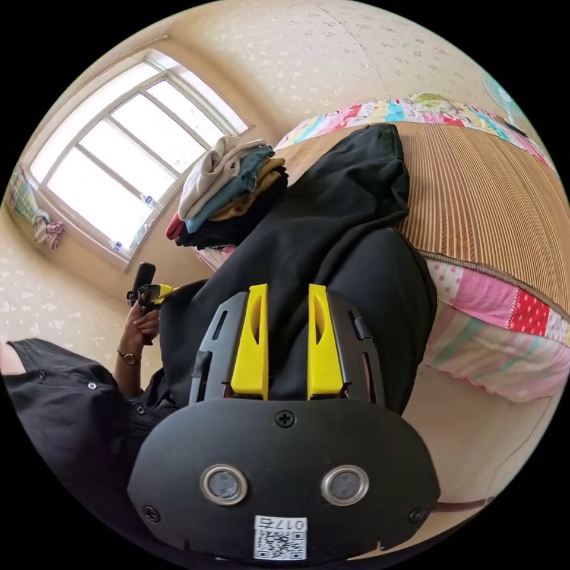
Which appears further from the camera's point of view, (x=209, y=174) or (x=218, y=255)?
(x=218, y=255)

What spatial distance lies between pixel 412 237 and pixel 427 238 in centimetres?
2.6

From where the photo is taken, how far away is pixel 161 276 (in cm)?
114.0

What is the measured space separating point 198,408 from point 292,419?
0.032 meters

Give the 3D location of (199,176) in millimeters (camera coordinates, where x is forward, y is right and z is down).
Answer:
(326, -217, -287)

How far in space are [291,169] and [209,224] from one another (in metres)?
0.473

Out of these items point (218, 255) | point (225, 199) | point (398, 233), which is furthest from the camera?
point (218, 255)

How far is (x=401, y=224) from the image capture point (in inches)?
9.88

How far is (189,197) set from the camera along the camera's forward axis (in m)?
0.379

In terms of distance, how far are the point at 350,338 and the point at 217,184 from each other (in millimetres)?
454

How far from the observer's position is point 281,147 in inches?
37.63

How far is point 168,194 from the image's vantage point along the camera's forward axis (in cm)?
109.0

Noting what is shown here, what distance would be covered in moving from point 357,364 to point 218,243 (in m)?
0.615

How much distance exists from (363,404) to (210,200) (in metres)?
0.518

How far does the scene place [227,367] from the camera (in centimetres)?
6.5

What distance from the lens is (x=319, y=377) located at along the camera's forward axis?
0.205 ft

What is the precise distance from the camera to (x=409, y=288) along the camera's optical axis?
5.63 inches

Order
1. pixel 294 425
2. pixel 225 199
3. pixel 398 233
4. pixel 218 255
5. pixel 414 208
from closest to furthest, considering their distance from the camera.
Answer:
1. pixel 294 425
2. pixel 398 233
3. pixel 414 208
4. pixel 225 199
5. pixel 218 255

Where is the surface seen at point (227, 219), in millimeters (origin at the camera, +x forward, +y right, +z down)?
(455, -173, -211)

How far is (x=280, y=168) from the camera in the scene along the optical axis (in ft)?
1.600

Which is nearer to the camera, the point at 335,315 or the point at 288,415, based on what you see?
the point at 288,415

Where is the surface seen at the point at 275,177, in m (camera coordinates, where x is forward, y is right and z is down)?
(0.469, -0.032, -0.366)

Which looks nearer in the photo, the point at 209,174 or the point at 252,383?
the point at 252,383
